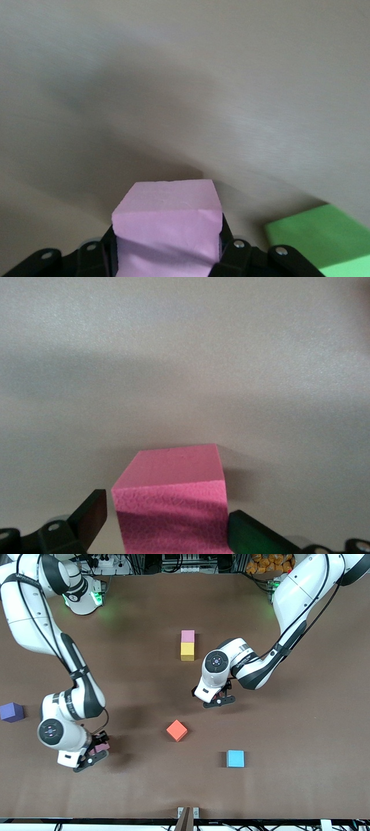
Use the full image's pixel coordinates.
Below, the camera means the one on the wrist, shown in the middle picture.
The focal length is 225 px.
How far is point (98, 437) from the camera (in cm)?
17.2
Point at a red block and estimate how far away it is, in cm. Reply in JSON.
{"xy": [170, 502], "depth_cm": 11.3}
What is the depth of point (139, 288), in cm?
14.8
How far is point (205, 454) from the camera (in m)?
0.148
